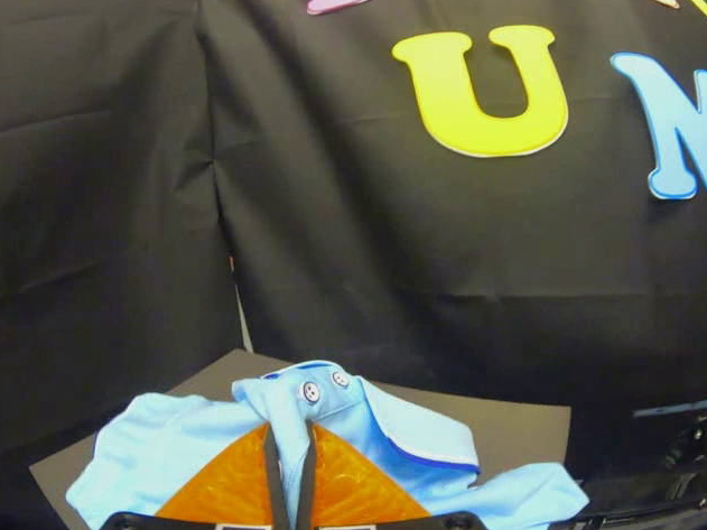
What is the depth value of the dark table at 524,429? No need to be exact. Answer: 24 centimeters
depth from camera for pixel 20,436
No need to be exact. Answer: 42 centimeters
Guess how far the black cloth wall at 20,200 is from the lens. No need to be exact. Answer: 46 centimeters
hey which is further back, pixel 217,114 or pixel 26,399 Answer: Pixel 217,114
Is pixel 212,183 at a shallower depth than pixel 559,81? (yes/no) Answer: No
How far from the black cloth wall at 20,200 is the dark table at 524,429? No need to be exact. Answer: 83 centimeters
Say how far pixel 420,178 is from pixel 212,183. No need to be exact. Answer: 47 centimeters
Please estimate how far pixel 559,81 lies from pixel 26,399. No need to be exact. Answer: 123 centimeters
